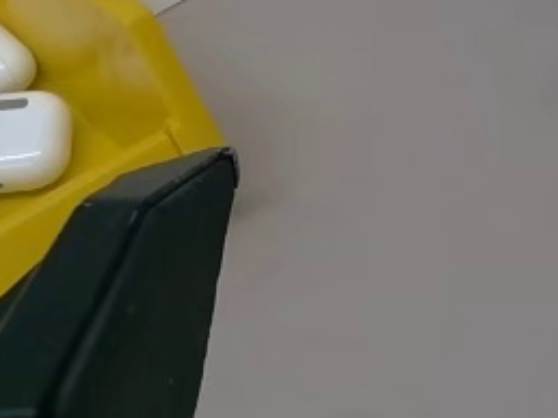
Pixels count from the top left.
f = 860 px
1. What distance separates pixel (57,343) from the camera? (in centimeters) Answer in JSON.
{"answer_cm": 6.7}
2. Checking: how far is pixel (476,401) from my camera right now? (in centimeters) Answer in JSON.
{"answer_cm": 24.9}
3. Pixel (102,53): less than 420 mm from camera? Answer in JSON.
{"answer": true}
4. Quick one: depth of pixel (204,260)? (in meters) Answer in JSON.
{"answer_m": 0.093}
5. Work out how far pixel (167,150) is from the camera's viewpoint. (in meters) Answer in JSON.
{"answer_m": 0.278}
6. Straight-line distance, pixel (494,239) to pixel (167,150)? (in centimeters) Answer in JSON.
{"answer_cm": 11.3}
